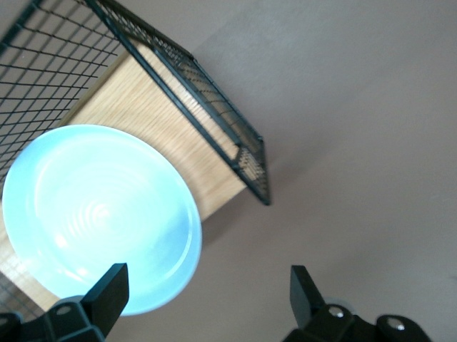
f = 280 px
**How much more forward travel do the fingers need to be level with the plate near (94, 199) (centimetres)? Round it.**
Around 10 centimetres forward.

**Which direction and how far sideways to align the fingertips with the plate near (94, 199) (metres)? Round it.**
Roughly 0.12 metres left for the plate near (94, 199).

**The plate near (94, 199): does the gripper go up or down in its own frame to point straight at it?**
It's up in the gripper's frame.

